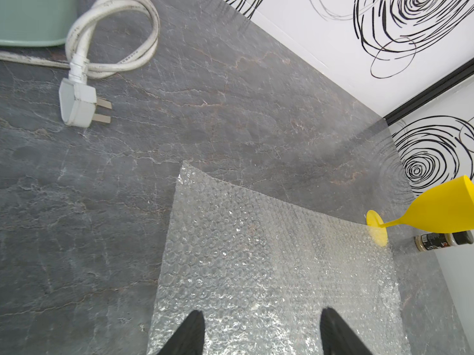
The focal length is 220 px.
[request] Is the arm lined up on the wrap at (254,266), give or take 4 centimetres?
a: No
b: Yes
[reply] a
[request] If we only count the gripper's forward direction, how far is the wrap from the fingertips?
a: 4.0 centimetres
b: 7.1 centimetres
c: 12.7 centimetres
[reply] c
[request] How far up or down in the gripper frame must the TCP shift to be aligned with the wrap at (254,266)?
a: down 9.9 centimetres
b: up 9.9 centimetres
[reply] a
